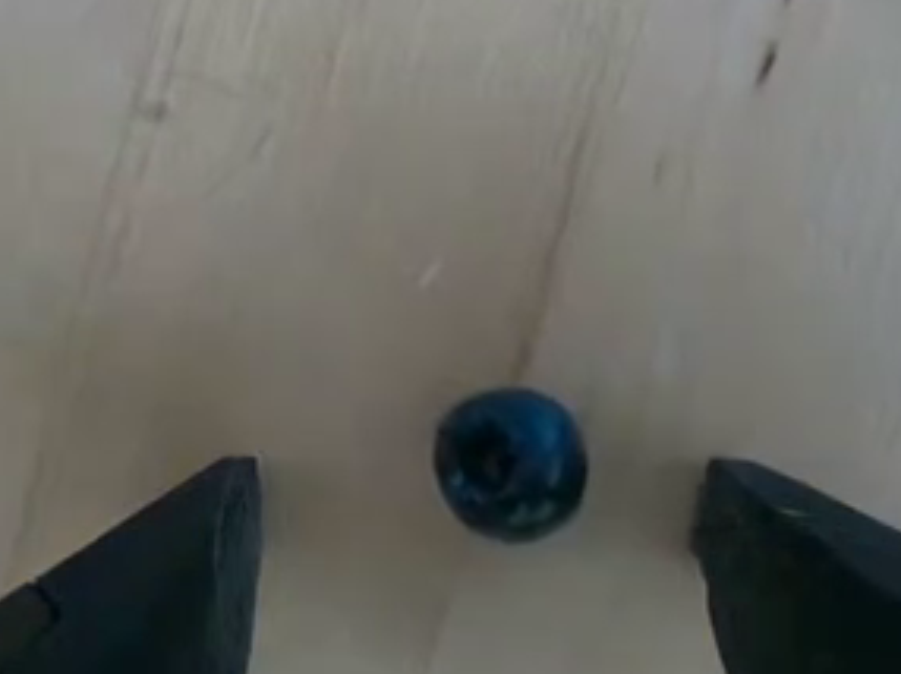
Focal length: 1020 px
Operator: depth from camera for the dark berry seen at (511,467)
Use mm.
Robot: approximately 103 millimetres
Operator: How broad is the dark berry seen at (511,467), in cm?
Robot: approximately 1.5 centimetres
